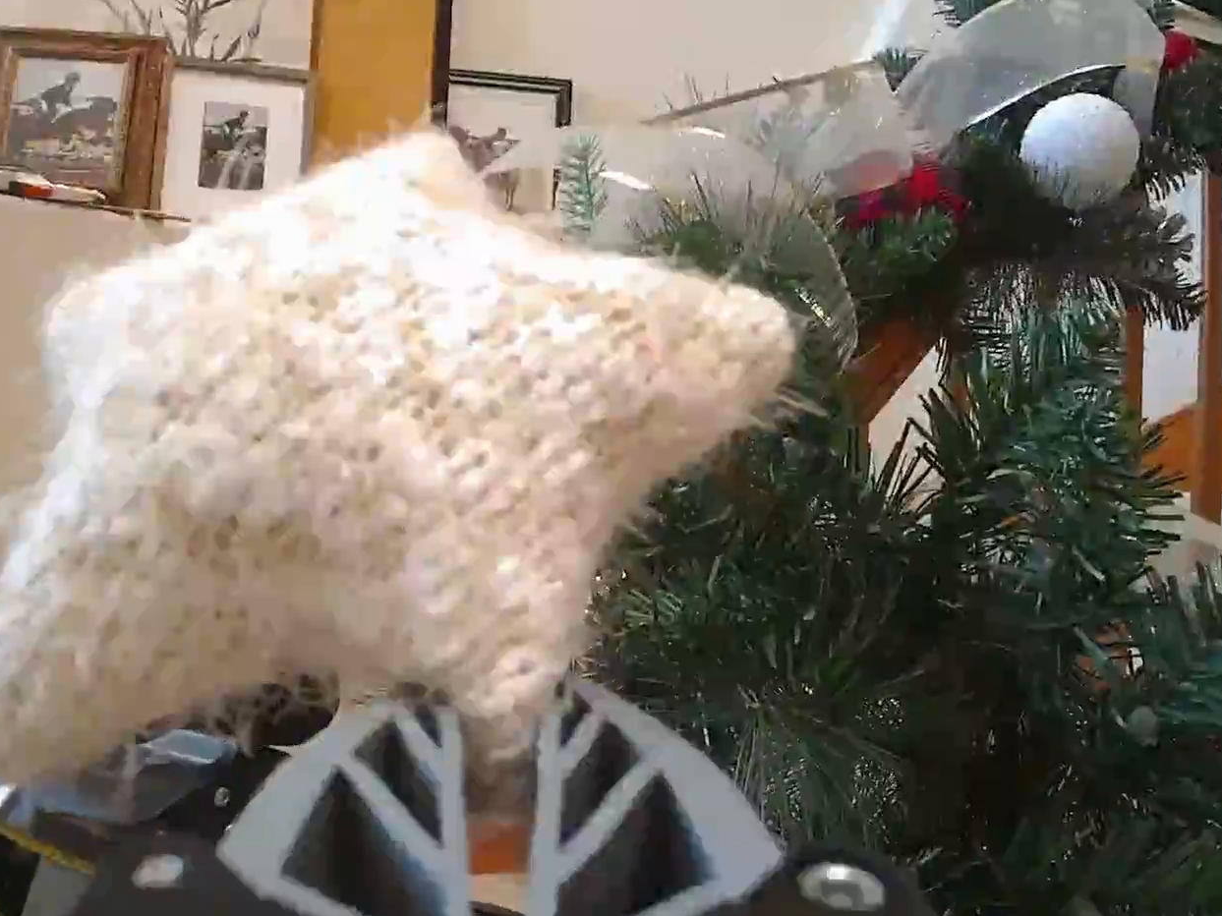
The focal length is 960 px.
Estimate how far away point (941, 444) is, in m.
0.321
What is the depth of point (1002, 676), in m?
0.332
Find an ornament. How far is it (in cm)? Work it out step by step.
Location: (1076, 143)
Edge pixels: (1039, 180), (1128, 115)
Apparent size = √((1128 − 1039)² + (180 − 115)²) = 110 px
Real size ≈ 6.4 cm
Depth = focal length × real size ÷ apparent size = 960 × 6.4 ÷ 110 = 55.9 cm
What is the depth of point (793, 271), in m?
0.441
